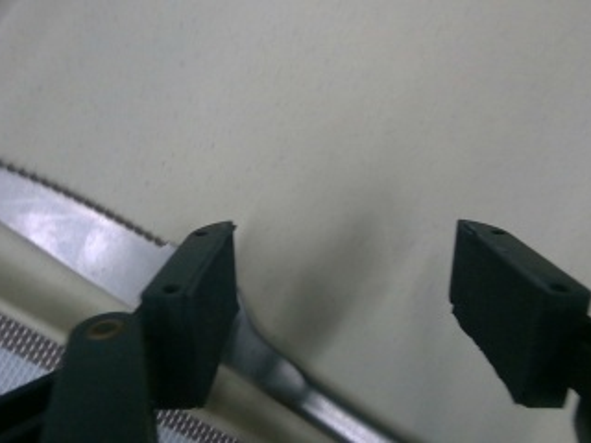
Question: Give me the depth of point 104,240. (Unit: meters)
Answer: 0.121 metres

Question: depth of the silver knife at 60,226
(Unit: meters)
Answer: 0.120 metres

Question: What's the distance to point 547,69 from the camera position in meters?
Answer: 0.140 metres

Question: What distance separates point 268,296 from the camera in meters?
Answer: 0.126 metres

